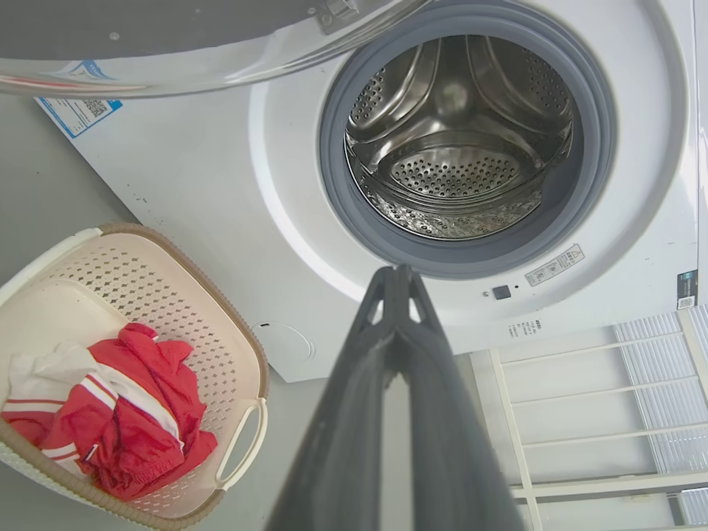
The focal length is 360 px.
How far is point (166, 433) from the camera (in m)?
0.390
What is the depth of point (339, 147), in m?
0.446
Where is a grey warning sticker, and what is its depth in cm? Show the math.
Location: (571, 257)
Edges: (529, 282), (581, 250)
Span in the image = √((581 - 529)² + (282 - 250)²) = 61 px
True span ≈ 8.3 cm
Depth = focal length × true span / span in the image = 360 × 8.3 / 61 = 49.0 cm
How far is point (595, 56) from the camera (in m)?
0.357
